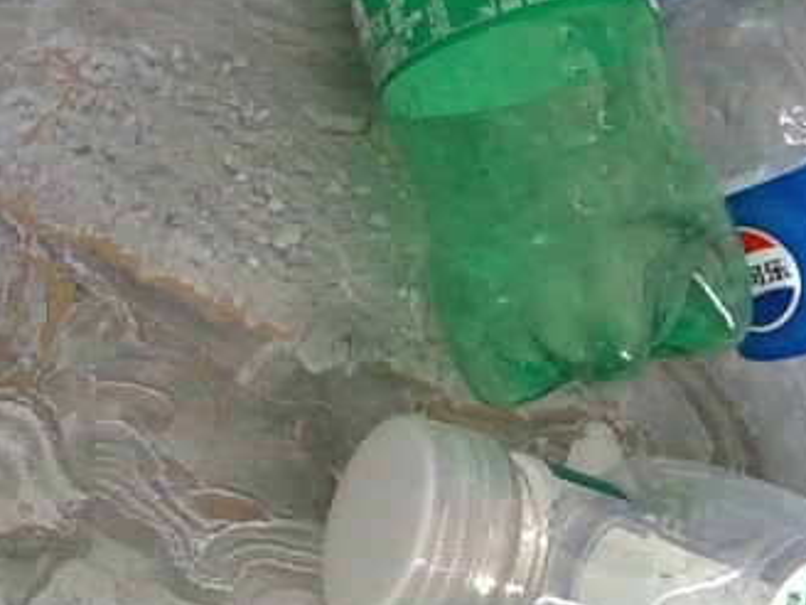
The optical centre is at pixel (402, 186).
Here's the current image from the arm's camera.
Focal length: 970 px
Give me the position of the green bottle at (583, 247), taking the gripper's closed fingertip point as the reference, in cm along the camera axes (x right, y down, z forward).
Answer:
(3.1, -2.4, 8.0)
